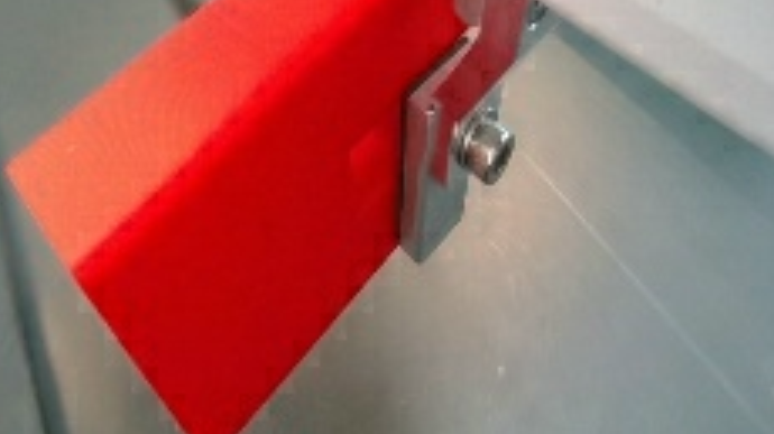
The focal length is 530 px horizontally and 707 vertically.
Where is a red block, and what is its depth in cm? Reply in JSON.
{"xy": [233, 190], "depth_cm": 9.3}
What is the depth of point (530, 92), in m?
0.31
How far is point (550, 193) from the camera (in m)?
0.27
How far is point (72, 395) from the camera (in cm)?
22.9
